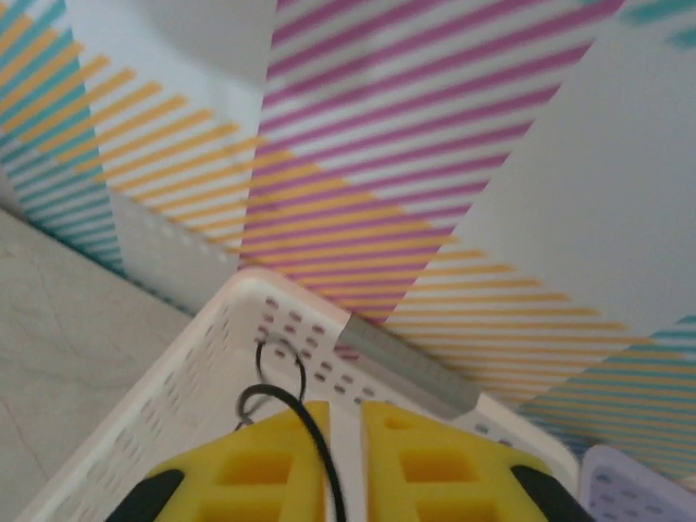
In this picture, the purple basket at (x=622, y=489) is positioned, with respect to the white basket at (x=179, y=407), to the right.
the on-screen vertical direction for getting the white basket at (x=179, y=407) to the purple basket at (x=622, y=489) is down
